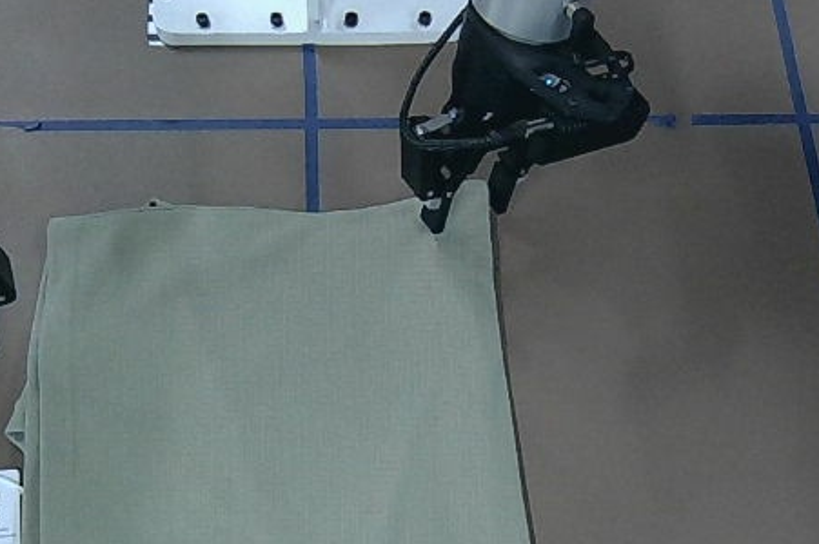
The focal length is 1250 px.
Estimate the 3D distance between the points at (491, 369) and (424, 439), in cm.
7.0
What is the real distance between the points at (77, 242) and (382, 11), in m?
0.322
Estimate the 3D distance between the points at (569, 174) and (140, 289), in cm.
34.5
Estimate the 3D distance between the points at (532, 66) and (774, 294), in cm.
29.3
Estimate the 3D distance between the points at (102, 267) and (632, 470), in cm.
41.1
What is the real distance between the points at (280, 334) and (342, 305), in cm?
5.1
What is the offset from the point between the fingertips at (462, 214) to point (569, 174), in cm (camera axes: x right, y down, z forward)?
8.6, -3.9, 3.9
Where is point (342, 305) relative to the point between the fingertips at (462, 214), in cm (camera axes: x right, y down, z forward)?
-8.9, 7.2, -2.7
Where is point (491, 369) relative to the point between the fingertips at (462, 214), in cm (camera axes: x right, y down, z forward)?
1.8, 12.0, -6.3
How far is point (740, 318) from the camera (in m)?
0.940
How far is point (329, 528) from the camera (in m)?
0.848
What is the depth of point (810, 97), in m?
1.032
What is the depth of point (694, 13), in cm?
106.7
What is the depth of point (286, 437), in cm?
87.8
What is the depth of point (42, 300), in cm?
91.6
